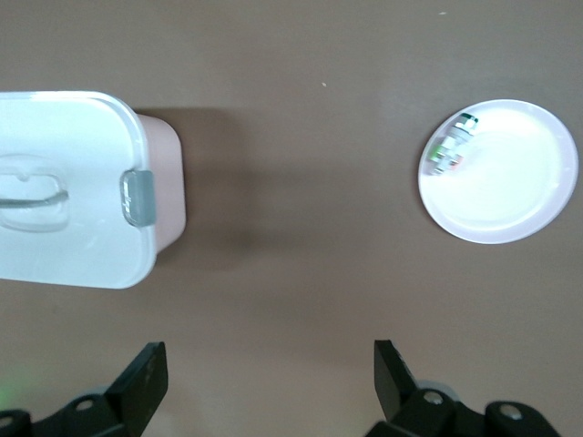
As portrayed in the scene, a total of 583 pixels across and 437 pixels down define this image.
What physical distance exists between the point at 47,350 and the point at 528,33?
37.44 inches

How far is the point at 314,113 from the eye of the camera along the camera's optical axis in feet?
1.619

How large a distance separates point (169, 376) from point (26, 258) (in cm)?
32.6

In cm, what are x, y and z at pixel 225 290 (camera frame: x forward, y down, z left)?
(58.2, 11.7, 11.3)

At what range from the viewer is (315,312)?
0.558 m

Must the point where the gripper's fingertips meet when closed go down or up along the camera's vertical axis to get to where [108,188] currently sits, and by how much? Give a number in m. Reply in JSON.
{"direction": "up", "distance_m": 0.096}

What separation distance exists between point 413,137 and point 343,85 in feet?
0.387

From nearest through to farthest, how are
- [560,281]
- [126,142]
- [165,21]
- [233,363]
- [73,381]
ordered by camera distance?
[126,142]
[560,281]
[165,21]
[233,363]
[73,381]

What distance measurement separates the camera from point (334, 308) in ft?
1.805

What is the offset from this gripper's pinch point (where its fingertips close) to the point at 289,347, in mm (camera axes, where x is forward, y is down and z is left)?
(417, 151, -4)

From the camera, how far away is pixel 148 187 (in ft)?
1.333

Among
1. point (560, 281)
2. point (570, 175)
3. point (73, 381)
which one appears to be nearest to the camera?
point (570, 175)

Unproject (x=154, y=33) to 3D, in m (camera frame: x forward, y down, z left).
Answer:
(0.513, -0.274, 0.204)

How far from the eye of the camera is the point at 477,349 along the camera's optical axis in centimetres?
51.9

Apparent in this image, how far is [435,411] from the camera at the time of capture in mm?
97

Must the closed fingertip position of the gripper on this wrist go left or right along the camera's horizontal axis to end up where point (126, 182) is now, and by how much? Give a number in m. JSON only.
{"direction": "left", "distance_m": 0.181}

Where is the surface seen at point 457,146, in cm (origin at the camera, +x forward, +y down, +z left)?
(43.3, -9.1, -20.3)

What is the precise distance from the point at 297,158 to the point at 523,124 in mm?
294

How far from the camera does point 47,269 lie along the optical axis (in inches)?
18.01

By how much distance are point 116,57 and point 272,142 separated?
0.276 meters

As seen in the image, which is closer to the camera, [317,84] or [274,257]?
[317,84]

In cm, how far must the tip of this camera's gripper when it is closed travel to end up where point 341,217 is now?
36.8

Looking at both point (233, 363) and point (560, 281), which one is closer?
point (560, 281)

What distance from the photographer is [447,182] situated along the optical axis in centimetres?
47.3

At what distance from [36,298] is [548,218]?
0.863 m

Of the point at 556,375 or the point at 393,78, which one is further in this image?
the point at 556,375

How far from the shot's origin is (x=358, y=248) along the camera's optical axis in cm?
52.2
